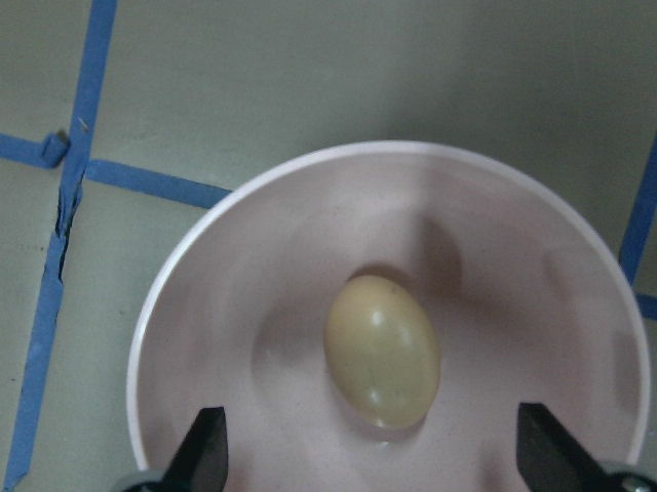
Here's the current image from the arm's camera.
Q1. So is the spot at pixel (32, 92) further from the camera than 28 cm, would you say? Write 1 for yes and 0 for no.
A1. 0

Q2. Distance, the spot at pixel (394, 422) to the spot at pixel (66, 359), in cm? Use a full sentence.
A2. The Euclidean distance from the spot at pixel (394, 422) to the spot at pixel (66, 359) measures 14.7 cm.

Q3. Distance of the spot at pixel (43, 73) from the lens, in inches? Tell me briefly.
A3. The depth of the spot at pixel (43, 73) is 7.7 in.

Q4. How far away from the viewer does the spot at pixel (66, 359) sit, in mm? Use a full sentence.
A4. In camera coordinates, the spot at pixel (66, 359) has a depth of 210 mm.

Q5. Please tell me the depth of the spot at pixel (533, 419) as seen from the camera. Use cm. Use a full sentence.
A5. The z-distance from the camera to the spot at pixel (533, 419) is 13.4 cm.

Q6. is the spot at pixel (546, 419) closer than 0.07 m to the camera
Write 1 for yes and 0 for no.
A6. 0

